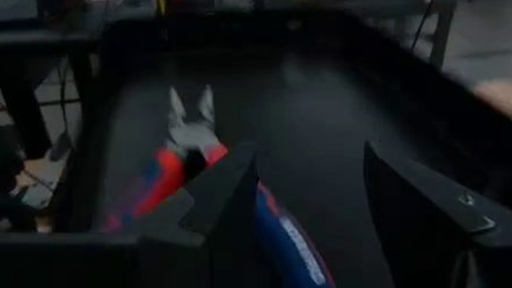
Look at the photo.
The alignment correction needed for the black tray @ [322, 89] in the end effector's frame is 0.032 meters right and 0.055 meters down.
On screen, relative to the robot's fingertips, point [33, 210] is lower.
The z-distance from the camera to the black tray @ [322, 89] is 0.317 meters.
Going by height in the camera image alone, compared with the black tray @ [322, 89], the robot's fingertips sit lower.
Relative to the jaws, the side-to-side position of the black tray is 0.032 meters right.
